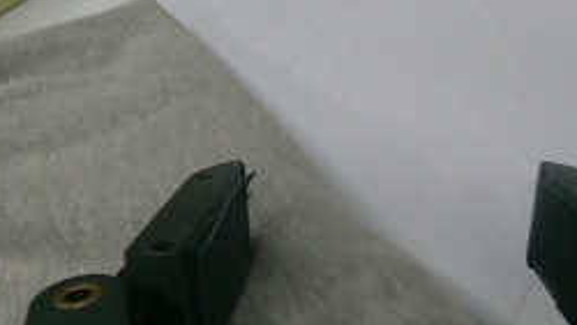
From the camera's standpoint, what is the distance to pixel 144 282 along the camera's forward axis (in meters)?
0.07

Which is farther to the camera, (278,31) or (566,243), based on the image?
(278,31)

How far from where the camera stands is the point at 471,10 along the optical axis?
0.20 meters

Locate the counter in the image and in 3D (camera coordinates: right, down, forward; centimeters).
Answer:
(557,35), at (9.9, -4.7, 17.6)

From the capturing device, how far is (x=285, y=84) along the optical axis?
20.1 cm

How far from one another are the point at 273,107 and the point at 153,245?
12.3 centimetres

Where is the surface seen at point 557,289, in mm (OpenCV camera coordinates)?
(48, 23, 83)

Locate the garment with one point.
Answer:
(35, 194)

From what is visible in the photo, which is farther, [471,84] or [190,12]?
[190,12]

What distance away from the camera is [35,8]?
1.038 ft

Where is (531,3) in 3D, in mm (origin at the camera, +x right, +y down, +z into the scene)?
(97, -64, 192)

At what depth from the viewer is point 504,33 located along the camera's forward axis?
7.29 inches

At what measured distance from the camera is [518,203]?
0.442 feet

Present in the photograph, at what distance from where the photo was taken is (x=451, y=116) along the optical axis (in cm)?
16.4

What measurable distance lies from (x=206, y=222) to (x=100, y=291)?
18mm

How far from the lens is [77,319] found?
2.59 inches

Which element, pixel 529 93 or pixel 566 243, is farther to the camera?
pixel 529 93

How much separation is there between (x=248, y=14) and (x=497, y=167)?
0.482 feet

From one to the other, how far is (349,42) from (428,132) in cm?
6.4
